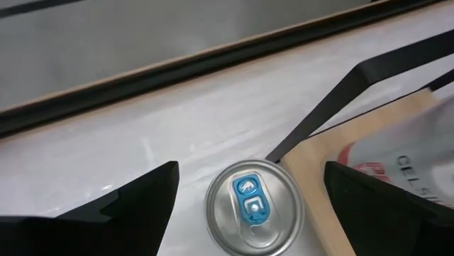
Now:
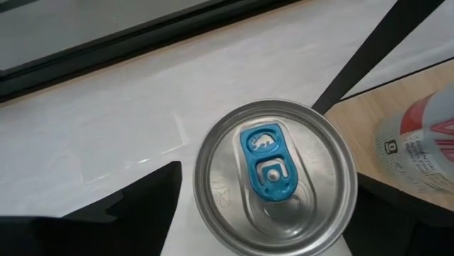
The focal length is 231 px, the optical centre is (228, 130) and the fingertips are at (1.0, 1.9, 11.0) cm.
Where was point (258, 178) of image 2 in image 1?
[245, 210]
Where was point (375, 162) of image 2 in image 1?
[322, 188]
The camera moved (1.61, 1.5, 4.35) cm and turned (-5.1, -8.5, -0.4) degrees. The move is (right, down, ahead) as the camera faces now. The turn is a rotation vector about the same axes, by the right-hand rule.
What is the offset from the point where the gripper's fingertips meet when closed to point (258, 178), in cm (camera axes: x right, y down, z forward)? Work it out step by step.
Same point in image 1: (245, 210)
Lens distortion: small
With the camera's turn undone = (245, 210) rotated by (5.1, 8.5, 0.4) degrees = (279, 189)
Parallax in x = 279 - 258 = 21 px
Pixels from centre = 279 - 228 = 51 px
Depth = (focal length × move right - pixels from centre × move ahead) / parallax = (231 × 1.61 - 51 × 4.35) / 21 = (371.91 - 221.85) / 21 = 150.06 / 21 = 7.1 cm
Right of the camera = (x - centre x) × depth / focal length = (258 - 228) × 7.1 / 231 = 0.9 cm
Down from the camera = (y - centre y) × depth / focal length = (178 - 130) × 7.1 / 231 = 1.5 cm
Offset = (right, down, depth) - fingertips = (0.9, 1.5, 7.1) - (1.0, 1.9, 11.0) = (-0.1, -0.4, -3.9) cm
Would closing now pinch that exact spot? maybe
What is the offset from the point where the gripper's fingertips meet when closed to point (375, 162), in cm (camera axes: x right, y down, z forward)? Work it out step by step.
Same point in image 1: (322, 188)
Lens distortion: small
With the camera's turn undone = (322, 188) rotated by (5.1, 8.5, 0.4) degrees = (362, 171)
Parallax in x = 362 - 375 = -13 px
Pixels from centre = 362 - 228 = 134 px
Depth = (focal length × move right - pixels from centre × move ahead) / parallax = (231 × 1.61 - 134 × 4.35) / (-13) = (371.91 - 582.9) / (-13) = -210.99 / (-13) = 16.2 cm
Right of the camera = (x - centre x) × depth / focal length = (375 - 228) × 16.2 / 231 = 10.3 cm
Down from the camera = (y - centre y) × depth / focal length = (162 - 130) × 16.2 / 231 = 2.2 cm
Offset = (right, down, depth) - fingertips = (10.3, 2.2, 16.2) - (1.0, 1.9, 11.0) = (9.3, 0.3, 5.2) cm
Would closing now pinch that exact spot? no
